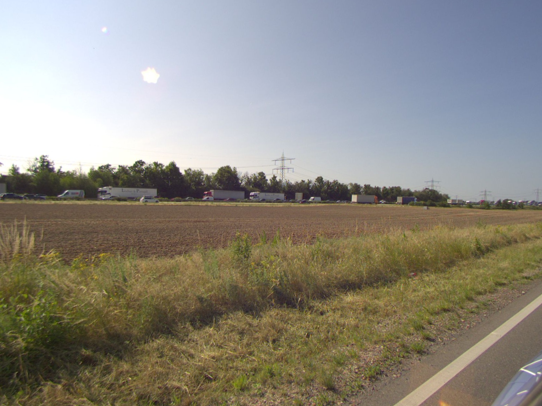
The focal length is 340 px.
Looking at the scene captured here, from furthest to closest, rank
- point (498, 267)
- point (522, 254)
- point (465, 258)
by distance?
point (522, 254) → point (465, 258) → point (498, 267)

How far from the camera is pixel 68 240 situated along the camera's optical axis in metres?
12.1

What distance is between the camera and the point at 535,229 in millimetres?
18795

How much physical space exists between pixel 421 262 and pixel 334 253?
2.17 meters

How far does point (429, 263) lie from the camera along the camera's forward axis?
895 centimetres

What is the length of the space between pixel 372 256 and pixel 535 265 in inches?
166

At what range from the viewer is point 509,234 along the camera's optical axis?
14.6 meters

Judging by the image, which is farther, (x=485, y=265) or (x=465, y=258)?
(x=465, y=258)

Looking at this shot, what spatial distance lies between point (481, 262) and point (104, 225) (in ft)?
59.7

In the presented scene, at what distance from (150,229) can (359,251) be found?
12.1 m

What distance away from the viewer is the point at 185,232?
16178 millimetres

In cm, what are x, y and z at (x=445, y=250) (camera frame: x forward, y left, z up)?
(1001, -496, -132)

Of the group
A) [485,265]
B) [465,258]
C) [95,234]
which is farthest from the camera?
[95,234]

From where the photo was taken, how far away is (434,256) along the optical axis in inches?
358

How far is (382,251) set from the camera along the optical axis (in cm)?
784

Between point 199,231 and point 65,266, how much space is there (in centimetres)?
915

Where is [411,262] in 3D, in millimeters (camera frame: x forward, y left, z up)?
(8751, -3512, -1426)

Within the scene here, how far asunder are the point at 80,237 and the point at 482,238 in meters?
14.7

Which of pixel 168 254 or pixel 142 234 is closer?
pixel 168 254

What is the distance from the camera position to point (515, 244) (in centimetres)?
1328

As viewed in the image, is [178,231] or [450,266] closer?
[450,266]

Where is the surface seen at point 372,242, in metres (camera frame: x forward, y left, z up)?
(9.48, -2.75, -1.04)

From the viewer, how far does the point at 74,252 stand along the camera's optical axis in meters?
9.60
